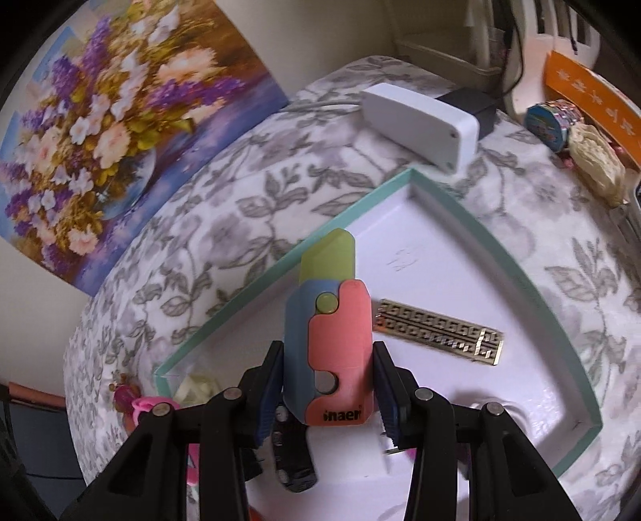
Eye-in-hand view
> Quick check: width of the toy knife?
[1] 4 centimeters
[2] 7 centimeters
1
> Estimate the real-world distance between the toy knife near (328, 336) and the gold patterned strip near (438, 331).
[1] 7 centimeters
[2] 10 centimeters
1
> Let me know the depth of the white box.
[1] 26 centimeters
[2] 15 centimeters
2
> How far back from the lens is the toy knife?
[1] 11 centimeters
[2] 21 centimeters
1
